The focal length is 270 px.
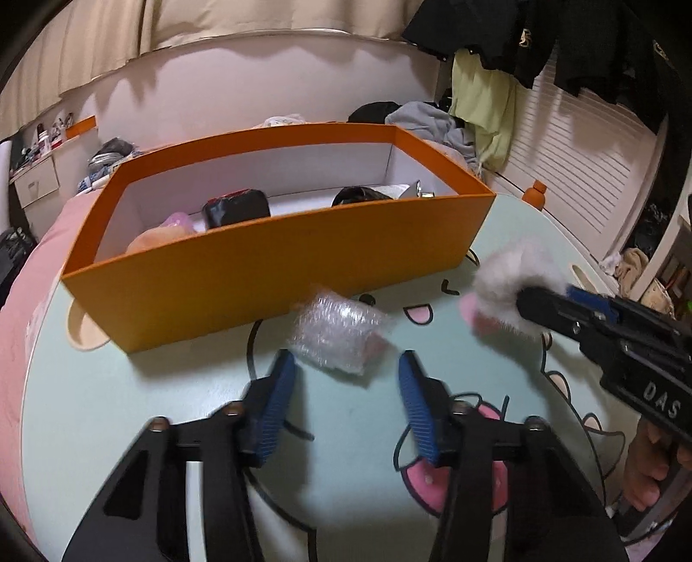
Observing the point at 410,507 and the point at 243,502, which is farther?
the point at 410,507

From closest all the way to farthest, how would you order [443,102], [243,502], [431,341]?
[243,502], [431,341], [443,102]

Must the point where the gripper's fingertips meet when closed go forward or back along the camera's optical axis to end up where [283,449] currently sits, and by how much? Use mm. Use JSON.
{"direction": "back", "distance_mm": 29}

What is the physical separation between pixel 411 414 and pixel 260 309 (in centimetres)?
9.4

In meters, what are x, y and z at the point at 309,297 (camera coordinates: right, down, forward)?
(-0.018, 0.004, 0.139)

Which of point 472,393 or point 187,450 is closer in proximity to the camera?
point 187,450

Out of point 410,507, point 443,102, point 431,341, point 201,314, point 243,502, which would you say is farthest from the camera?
point 443,102

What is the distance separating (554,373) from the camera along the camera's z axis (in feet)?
0.45

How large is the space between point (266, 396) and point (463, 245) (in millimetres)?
158

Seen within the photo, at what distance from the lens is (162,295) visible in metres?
0.10

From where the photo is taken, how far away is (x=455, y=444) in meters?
0.07

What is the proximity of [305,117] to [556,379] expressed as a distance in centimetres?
138.5

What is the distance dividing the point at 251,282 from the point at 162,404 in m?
0.08

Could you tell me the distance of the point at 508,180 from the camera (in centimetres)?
81.6

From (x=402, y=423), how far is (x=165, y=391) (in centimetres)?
12.3

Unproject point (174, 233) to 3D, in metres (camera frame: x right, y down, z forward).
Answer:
(-0.109, -0.036, 0.143)

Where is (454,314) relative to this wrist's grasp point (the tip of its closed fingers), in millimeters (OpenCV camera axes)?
(72, -19, 33)

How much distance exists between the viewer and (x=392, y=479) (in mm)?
96

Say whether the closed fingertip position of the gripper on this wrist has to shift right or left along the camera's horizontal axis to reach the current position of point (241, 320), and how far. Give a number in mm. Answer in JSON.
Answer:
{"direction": "left", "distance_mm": 58}

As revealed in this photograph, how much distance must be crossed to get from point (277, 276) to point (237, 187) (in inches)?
4.71

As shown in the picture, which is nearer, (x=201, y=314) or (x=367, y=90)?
(x=201, y=314)

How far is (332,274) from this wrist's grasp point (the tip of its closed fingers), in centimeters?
4.5

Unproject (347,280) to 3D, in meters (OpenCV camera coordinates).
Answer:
(0.001, -0.006, 0.152)

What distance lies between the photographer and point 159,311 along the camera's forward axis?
0.358 ft

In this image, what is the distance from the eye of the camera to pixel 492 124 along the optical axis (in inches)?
28.67

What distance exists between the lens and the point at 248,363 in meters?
0.13

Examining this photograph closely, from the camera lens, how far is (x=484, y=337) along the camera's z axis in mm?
153
